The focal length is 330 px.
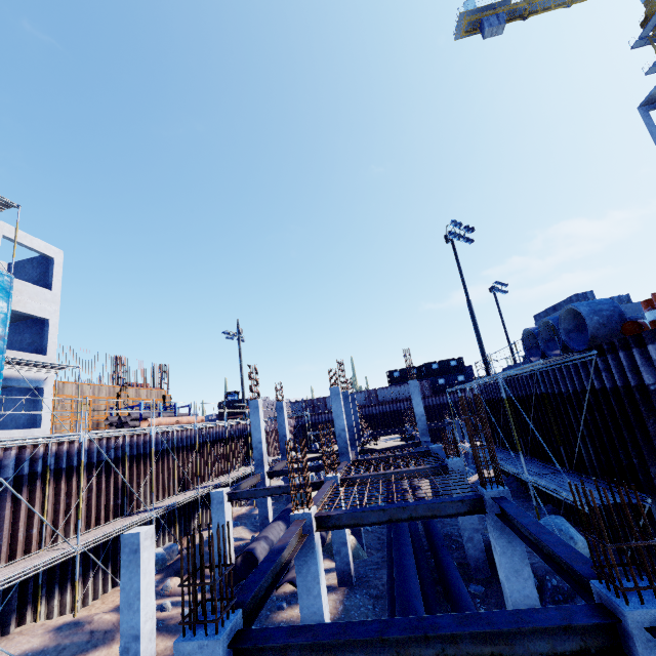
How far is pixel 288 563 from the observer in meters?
6.95

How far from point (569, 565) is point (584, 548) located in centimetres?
872

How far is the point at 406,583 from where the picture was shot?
8.62m

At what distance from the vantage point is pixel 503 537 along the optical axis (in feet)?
25.7

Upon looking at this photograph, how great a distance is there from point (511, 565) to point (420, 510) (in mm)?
2225

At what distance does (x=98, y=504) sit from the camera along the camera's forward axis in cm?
1477

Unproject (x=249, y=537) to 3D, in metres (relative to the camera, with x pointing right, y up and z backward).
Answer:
(-4.67, -12.48, -19.53)

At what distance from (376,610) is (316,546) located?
5.20 m

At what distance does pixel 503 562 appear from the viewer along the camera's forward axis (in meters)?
7.71

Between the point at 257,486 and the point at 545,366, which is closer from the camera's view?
the point at 545,366

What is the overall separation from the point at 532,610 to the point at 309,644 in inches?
104

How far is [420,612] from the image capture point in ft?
24.7

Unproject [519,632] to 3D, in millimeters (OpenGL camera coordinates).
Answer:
(2129, -3396, -3652)

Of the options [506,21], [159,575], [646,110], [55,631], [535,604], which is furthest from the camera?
[506,21]

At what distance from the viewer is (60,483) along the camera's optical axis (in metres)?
13.2

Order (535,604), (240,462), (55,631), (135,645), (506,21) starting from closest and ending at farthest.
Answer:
(535,604) < (135,645) < (55,631) < (240,462) < (506,21)

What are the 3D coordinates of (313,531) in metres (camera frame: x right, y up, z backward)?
(-0.39, -5.31, -8.55)

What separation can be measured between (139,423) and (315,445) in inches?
687

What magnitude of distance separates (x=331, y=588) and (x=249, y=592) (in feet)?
30.4

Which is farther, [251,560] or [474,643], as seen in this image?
[251,560]

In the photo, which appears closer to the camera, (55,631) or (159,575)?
(55,631)

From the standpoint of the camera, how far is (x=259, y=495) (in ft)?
46.1

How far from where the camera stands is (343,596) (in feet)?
38.7
